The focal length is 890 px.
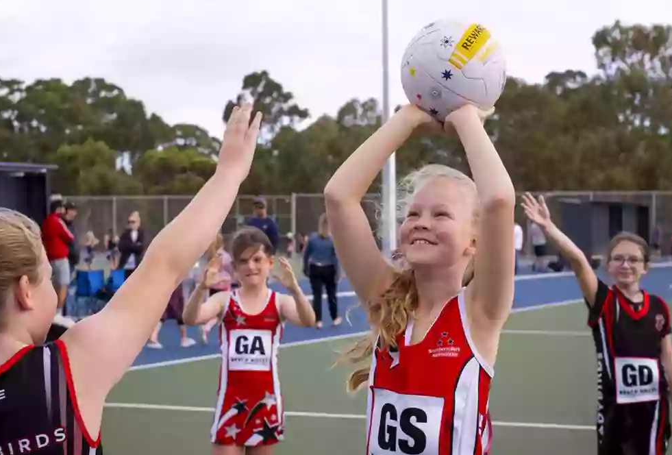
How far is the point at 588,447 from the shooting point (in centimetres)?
648

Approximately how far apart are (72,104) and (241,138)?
6344 cm

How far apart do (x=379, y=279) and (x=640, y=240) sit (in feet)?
7.52

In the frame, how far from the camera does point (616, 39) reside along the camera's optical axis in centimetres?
4943

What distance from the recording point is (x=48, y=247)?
12703 millimetres

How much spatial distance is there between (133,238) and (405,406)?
39.3 feet

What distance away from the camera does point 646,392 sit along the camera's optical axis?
174 inches

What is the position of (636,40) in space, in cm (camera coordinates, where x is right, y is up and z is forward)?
(1635, 1019, 4888)

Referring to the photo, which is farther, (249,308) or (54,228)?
(54,228)

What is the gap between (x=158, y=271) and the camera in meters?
2.06

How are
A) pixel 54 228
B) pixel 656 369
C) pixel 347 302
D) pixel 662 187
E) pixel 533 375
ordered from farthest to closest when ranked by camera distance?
pixel 662 187, pixel 347 302, pixel 54 228, pixel 533 375, pixel 656 369

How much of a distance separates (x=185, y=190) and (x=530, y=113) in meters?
20.1

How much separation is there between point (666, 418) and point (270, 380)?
6.56ft

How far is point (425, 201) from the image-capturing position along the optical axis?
267cm

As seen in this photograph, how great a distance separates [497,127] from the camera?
155ft

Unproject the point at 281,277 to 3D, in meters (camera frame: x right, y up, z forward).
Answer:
(-0.30, -0.28, 5.00)

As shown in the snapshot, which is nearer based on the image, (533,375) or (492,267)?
(492,267)

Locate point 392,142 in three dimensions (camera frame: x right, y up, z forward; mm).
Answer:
(170, 257, 2715)

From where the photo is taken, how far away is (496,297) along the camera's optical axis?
2505 millimetres

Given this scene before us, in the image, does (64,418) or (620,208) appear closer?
(64,418)

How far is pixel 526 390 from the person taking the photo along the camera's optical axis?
862cm

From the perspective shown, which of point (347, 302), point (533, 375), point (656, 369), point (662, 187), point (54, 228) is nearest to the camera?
point (656, 369)

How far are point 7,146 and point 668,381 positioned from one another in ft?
186
